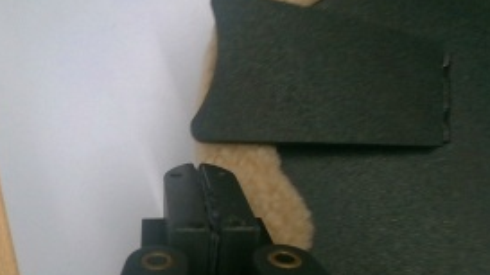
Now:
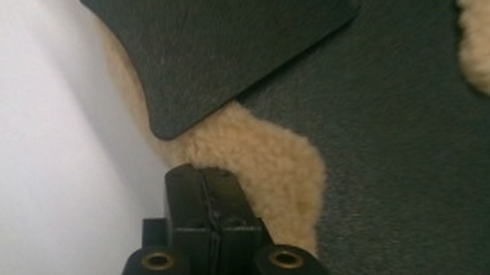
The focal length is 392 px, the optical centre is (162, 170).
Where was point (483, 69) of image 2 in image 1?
out of view
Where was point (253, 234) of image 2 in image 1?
on the gripper
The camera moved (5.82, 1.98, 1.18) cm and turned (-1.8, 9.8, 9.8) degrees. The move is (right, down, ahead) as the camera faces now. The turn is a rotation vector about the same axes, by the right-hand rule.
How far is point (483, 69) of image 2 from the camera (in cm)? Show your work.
Same point in image 1: out of view, so can't triangulate
Estimated depth ~ 11.1 cm
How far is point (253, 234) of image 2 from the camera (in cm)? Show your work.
Same point in image 1: it moves with the camera, so can't triangulate
Estimated depth ~ 7.3 cm
